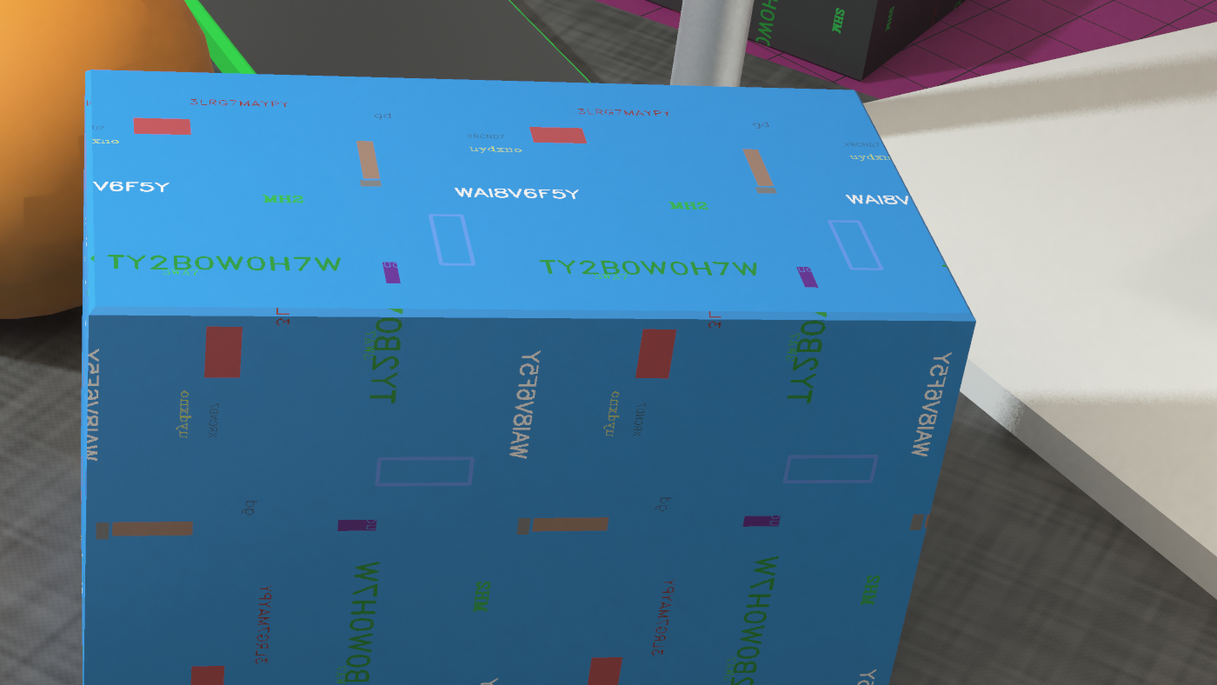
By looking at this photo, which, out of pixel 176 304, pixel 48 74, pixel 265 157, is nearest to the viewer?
pixel 176 304

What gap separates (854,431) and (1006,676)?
6.5 centimetres

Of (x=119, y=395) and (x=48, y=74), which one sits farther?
(x=48, y=74)

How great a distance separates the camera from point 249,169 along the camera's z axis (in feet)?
1.18

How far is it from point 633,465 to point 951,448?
113 millimetres

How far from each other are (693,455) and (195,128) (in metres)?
0.09

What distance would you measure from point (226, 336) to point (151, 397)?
0.01 meters

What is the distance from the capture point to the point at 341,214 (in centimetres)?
35.3

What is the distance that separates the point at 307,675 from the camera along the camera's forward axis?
366 millimetres

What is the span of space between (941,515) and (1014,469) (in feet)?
0.07

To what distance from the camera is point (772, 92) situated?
1.309ft

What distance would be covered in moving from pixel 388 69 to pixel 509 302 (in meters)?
0.20

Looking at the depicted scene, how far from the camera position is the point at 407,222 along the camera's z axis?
353 mm

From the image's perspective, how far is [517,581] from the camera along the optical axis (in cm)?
36.3

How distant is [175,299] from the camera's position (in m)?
0.33

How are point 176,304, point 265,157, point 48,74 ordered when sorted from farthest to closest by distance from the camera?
point 48,74 > point 265,157 > point 176,304

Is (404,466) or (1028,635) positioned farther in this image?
(1028,635)

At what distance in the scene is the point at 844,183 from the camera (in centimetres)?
37.7

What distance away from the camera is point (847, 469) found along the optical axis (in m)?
0.36

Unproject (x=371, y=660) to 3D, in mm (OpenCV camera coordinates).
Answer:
(-34, 46, 367)

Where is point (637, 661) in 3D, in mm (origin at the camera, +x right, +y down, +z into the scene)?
(4, 47, 376)

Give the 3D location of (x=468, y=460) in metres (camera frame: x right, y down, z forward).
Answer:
(-0.019, 0.016, 0.350)

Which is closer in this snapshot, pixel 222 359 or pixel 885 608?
pixel 222 359
